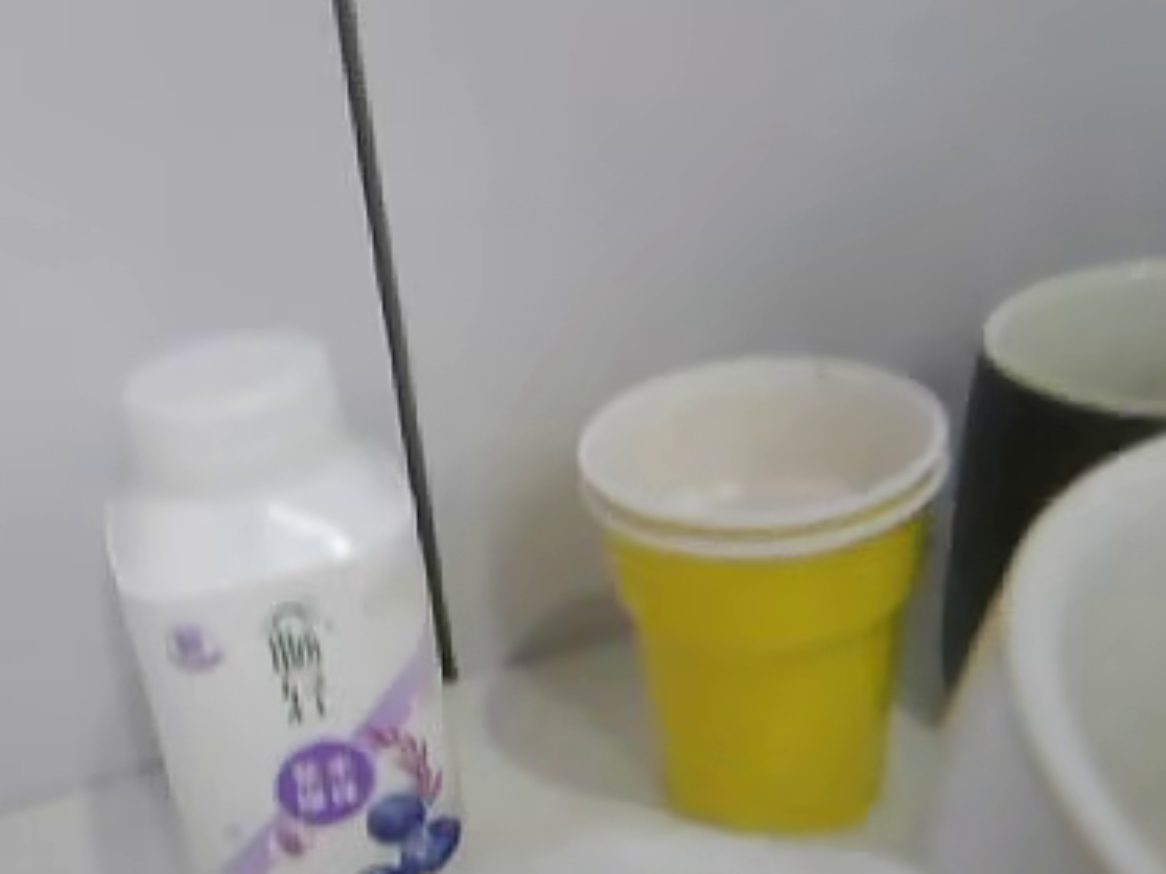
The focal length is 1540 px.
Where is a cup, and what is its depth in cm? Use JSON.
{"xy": [810, 571], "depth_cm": 28.9}
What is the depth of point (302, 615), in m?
0.278
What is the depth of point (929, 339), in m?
0.404
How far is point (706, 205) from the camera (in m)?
0.371
